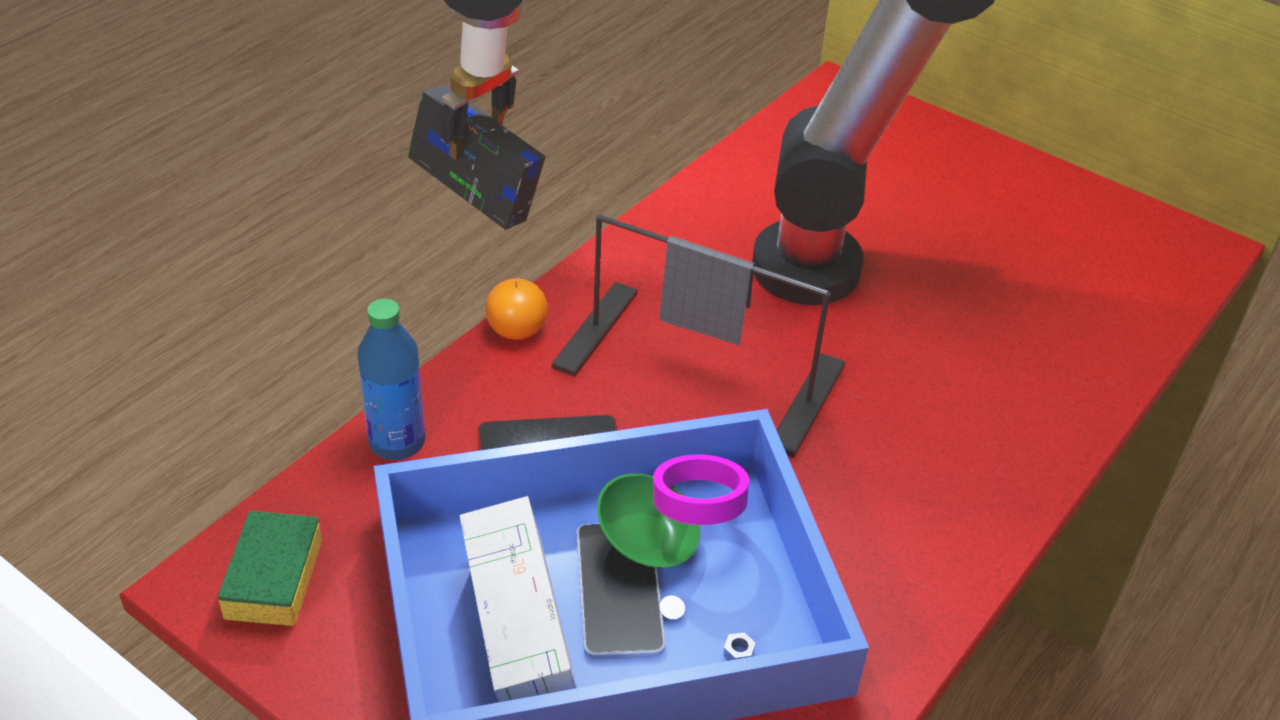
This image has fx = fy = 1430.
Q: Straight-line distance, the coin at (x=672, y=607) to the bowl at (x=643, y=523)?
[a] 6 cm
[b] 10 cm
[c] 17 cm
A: [b]
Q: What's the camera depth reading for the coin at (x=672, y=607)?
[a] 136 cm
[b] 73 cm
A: [a]
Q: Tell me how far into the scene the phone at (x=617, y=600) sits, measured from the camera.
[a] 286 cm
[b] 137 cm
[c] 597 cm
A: [b]
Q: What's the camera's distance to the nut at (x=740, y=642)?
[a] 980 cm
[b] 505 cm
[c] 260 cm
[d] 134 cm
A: [d]
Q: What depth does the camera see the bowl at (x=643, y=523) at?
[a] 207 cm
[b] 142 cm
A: [b]
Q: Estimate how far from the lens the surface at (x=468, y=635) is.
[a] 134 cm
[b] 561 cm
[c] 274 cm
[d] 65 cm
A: [a]
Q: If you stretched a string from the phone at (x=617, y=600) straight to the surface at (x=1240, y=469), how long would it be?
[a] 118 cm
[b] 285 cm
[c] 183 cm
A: [c]
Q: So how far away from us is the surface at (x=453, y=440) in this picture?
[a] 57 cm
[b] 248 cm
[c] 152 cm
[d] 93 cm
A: [c]
